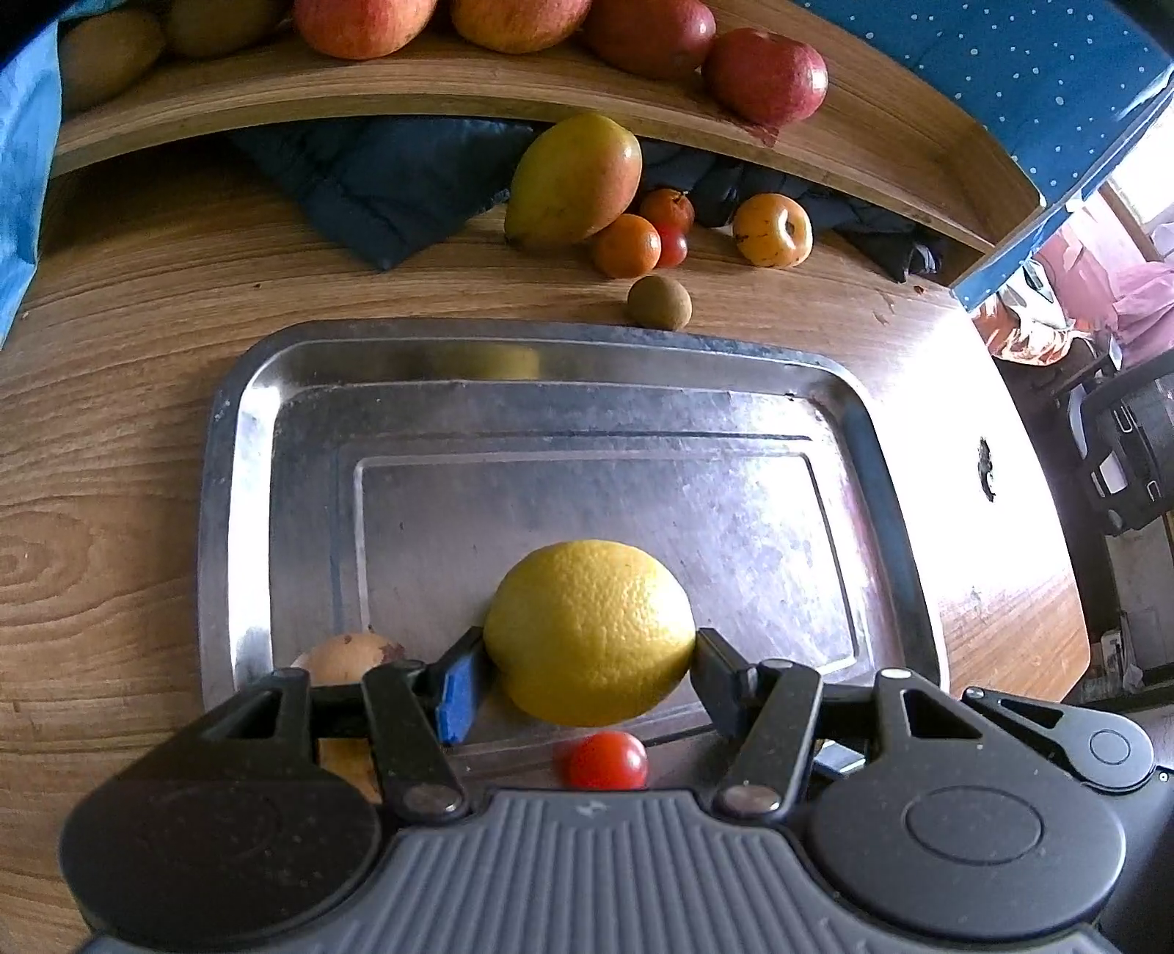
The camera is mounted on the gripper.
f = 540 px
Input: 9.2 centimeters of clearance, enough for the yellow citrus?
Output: yes
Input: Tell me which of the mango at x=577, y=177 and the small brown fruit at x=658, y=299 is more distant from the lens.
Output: The small brown fruit, by depth.
